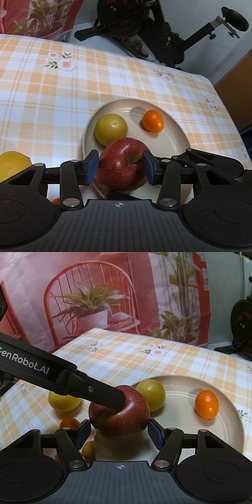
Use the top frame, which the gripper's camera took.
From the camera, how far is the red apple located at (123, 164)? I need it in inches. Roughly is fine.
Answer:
6
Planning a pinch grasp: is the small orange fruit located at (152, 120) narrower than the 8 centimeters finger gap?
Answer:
yes
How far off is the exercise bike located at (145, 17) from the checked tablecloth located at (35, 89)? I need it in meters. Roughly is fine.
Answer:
1.10
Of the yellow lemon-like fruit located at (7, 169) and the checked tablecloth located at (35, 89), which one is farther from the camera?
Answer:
checked tablecloth
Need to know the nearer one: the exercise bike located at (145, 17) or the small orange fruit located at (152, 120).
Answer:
small orange fruit
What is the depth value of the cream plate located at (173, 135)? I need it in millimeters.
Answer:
298
